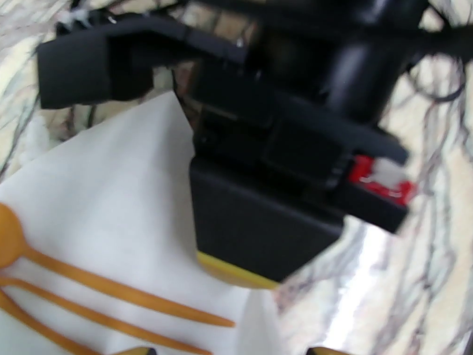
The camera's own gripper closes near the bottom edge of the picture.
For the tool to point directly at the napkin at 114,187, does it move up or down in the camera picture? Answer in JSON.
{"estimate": "up"}
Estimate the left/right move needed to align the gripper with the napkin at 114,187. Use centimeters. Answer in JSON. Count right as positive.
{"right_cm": -5.6}
